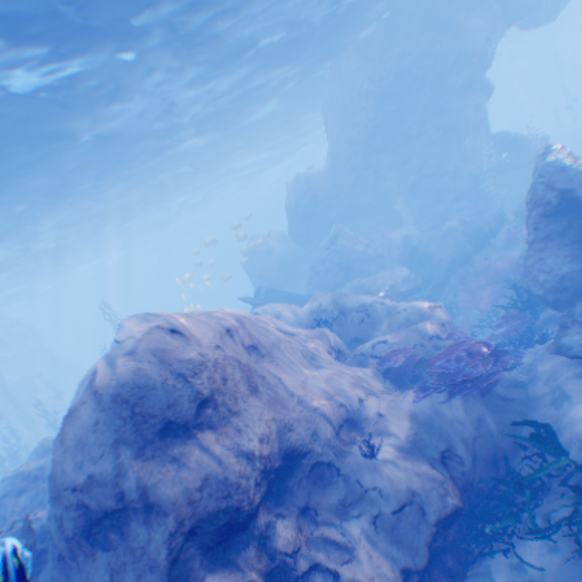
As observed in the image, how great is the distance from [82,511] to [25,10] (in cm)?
1127

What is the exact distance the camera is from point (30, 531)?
25.4 feet

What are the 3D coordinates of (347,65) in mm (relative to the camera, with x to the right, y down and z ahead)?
(3081, -11644, 28020)

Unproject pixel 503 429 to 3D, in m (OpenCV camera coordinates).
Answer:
(4.17, 2.73, 9.21)

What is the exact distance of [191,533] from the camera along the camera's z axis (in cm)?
654

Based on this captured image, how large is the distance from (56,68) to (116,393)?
39.1 ft

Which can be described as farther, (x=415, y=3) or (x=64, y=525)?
(x=415, y=3)

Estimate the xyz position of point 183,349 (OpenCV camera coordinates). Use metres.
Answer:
(-1.69, 0.97, 7.86)

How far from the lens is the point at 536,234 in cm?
1222

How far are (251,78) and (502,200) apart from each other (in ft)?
47.4

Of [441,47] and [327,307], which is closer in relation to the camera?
[327,307]

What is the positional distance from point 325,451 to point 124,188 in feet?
89.2

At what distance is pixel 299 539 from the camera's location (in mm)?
7429

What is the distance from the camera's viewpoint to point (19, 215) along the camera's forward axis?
2656cm

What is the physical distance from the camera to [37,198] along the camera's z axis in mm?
25474

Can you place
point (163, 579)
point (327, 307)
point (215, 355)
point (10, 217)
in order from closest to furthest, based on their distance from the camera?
point (163, 579), point (215, 355), point (327, 307), point (10, 217)

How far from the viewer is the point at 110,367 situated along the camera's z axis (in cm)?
736

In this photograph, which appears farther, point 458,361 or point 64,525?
point 458,361

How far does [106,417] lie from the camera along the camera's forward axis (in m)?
7.04

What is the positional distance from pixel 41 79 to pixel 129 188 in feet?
56.7

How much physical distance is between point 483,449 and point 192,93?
1929 centimetres

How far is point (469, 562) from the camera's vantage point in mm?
8022

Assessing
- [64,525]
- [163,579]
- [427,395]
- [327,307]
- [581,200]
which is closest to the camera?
[163,579]
